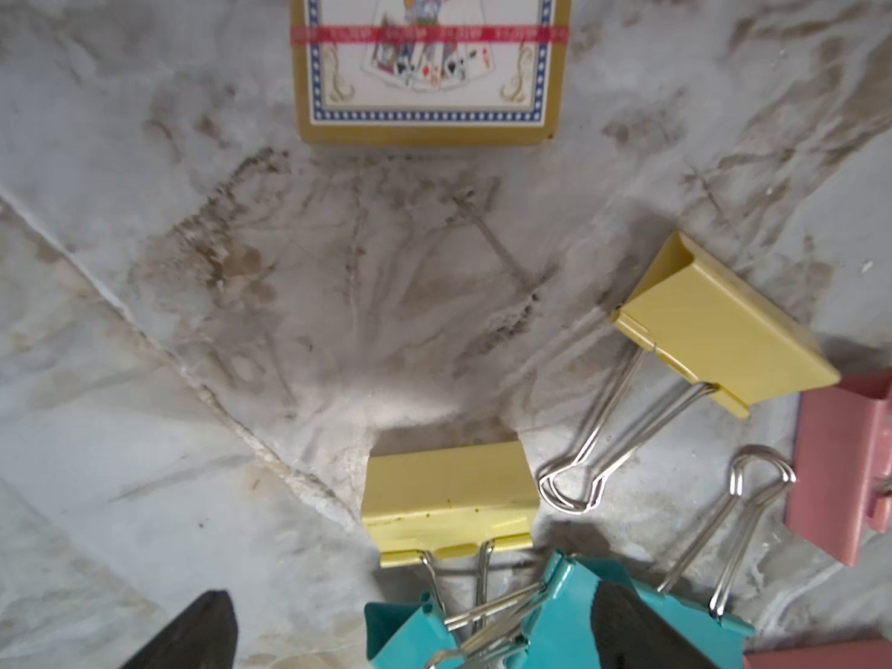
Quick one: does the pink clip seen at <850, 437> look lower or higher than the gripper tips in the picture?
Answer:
higher
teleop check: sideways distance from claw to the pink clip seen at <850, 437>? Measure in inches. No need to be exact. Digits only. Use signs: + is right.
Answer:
5
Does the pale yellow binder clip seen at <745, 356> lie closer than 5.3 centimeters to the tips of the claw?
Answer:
no
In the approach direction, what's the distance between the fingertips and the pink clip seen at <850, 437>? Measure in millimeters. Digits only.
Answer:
34
